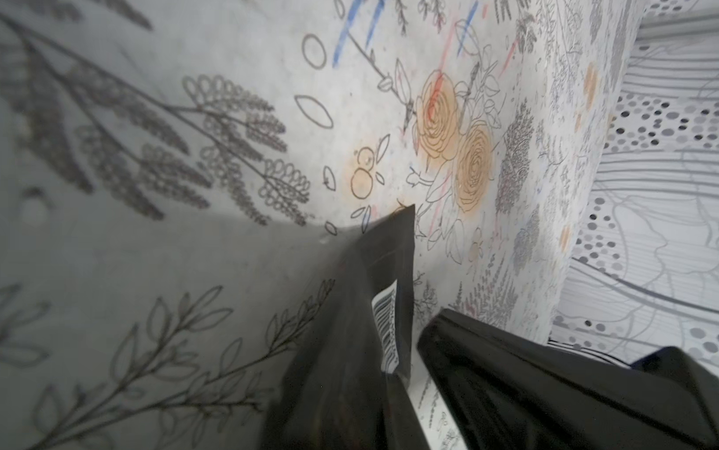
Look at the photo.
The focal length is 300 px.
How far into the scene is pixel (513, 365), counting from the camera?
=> Close to 9.5 cm.
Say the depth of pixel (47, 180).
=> Roughly 3.9 cm.
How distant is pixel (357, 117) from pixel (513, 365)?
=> 8.6 cm
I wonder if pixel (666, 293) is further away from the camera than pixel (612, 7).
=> Yes.
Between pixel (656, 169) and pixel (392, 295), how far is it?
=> Around 69.5 cm, point to point.
